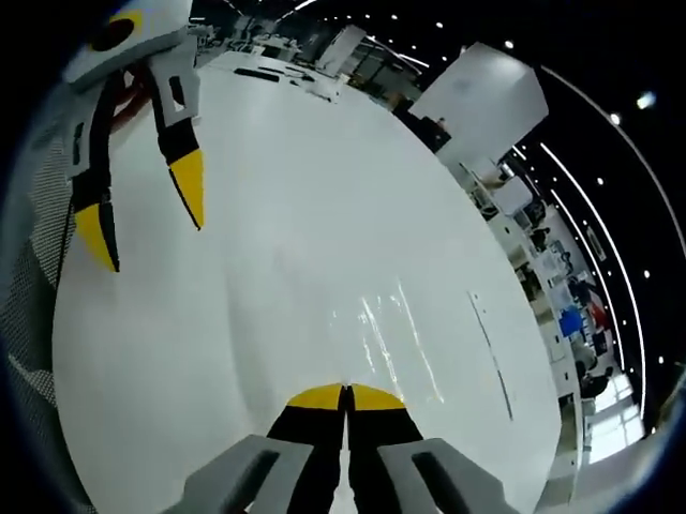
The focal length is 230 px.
Between the bag at 386,332 and pixel 536,233, the nearer to the camera turns out to be the bag at 386,332.
Pixel 311,292 lies at roughly 8 inches from the camera.
Depth-wise, of pixel 362,410 and pixel 419,137, the nearer is pixel 362,410.
Comparing pixel 383,200 and pixel 404,92, the smaller distance from the camera belongs to pixel 383,200.
From the viewpoint of this photo, pixel 337,80 is 40 inches away.
Pixel 536,233 and pixel 383,200 sit about 215 inches from each other.
